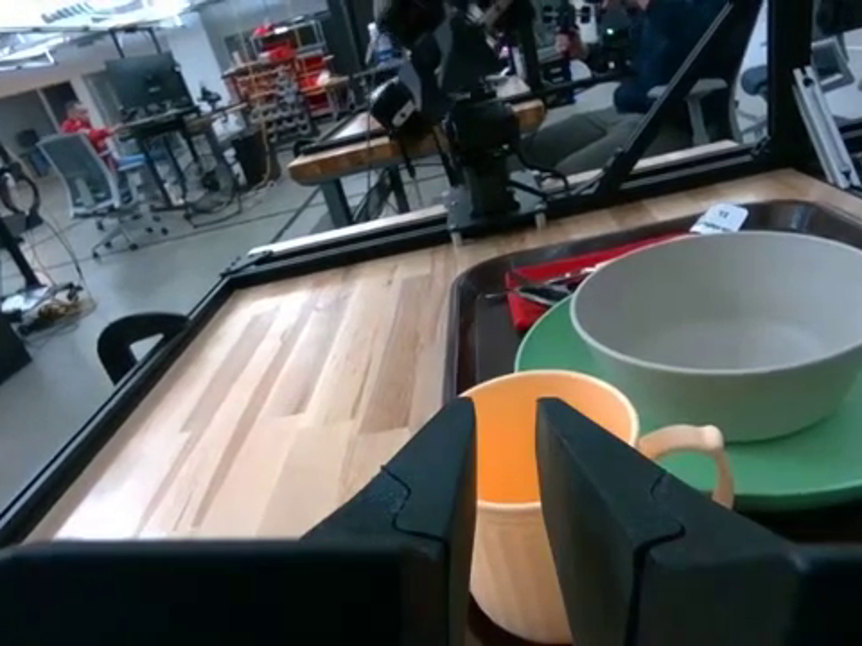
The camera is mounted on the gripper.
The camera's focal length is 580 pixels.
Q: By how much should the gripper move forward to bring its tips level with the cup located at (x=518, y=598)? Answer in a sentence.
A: Along where the gripper points, the separation between its tips and the cup located at (x=518, y=598) is 7.5 cm.
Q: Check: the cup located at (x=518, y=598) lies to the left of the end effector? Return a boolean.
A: false
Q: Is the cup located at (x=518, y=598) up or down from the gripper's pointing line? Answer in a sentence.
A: In the gripper frame, the vertical direction toward the cup located at (x=518, y=598) is down.
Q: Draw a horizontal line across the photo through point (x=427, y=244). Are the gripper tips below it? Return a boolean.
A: True.
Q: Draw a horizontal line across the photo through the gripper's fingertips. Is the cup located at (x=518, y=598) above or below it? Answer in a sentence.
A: The cup located at (x=518, y=598) appears below the gripper's fingertips in the photo.
